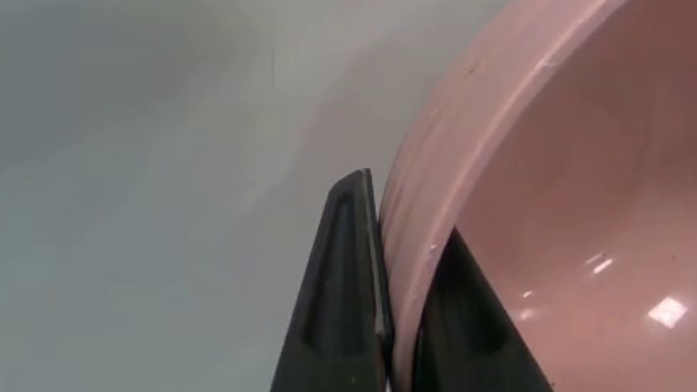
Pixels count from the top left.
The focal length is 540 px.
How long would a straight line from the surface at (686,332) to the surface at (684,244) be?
0.026 m
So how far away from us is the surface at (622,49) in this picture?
0.123 m
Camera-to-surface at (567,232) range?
0.151 m
